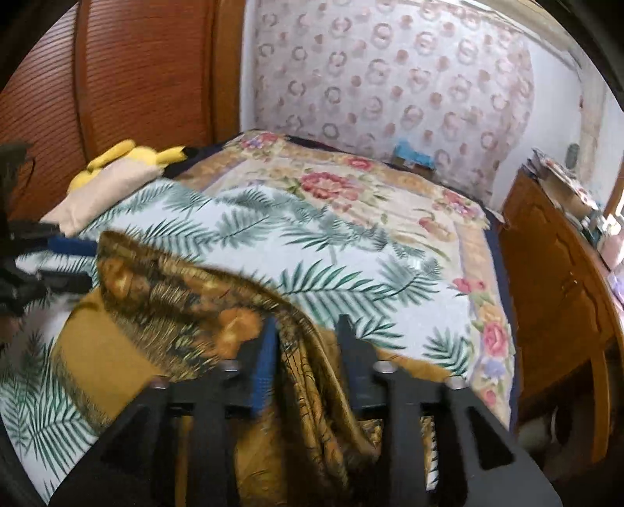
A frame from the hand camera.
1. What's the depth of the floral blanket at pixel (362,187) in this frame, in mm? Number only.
982
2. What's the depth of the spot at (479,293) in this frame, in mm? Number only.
597
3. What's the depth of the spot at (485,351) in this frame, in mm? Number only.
453
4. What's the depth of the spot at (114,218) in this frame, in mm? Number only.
282
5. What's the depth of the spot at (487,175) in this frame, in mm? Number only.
1379
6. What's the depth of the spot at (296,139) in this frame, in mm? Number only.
1276
